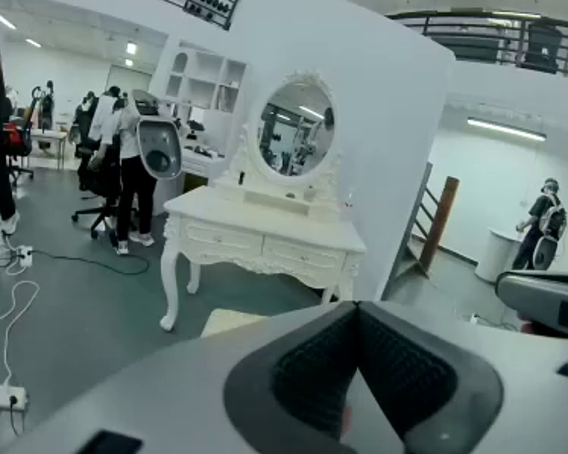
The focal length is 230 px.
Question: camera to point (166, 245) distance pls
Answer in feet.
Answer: 3.8

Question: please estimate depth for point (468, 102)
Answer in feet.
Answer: 7.2

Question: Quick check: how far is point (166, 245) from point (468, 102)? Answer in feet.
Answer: 12.3

